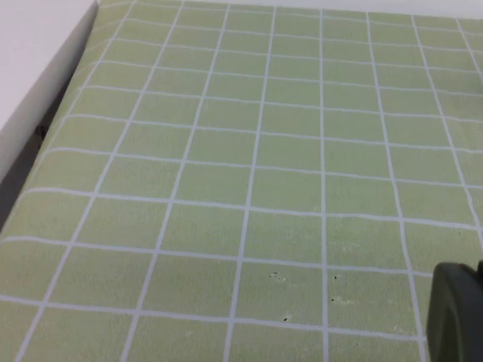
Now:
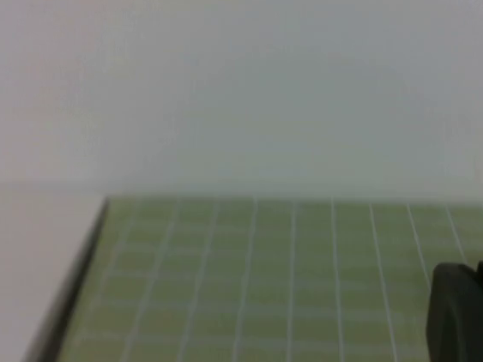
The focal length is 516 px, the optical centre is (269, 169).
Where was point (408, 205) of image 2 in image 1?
[457, 19]
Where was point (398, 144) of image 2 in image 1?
out of view
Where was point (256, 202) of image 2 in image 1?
[275, 10]
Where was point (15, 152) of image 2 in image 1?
out of view
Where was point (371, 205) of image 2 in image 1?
[412, 17]
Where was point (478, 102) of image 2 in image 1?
out of view
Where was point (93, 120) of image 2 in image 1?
out of view
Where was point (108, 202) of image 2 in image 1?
[98, 1]
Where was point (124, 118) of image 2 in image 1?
out of view
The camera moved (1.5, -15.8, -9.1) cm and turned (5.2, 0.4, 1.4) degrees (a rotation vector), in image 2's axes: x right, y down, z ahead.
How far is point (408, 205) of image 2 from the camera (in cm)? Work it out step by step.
Match in image 1: (457, 19)
Lens distortion: small
Without the rotation = (457, 19) rotated by (-5.2, -0.4, -1.4) degrees = (446, 65)
Shift in y = 65 − 205 = -140 px
Pixels from centre = 65 − 169 = -104 px
Depth = (focal length × move down − pixels from centre × move ahead) ÷ shift = (516 × (-15.8) − (-104) × (-9.1)) ÷ (-140) = (-8152.8 − 946.4) ÷ (-140) = -9099.2 ÷ (-140) = 65.0 cm
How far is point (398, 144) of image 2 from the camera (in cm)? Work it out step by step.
Match in image 1: out of view, so can't triangulate
Depth by eye ≈ 61.0 cm
